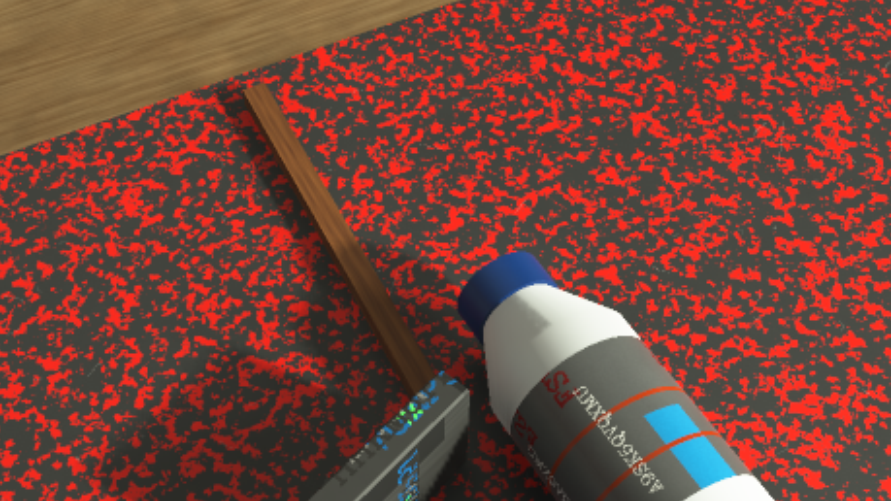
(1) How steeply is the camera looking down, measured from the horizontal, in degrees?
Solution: 51
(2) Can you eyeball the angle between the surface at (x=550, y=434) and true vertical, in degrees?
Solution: 32
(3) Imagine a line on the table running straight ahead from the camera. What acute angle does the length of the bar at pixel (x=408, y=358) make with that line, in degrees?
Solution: 27
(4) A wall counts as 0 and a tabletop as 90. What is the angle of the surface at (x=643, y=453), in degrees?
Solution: 75
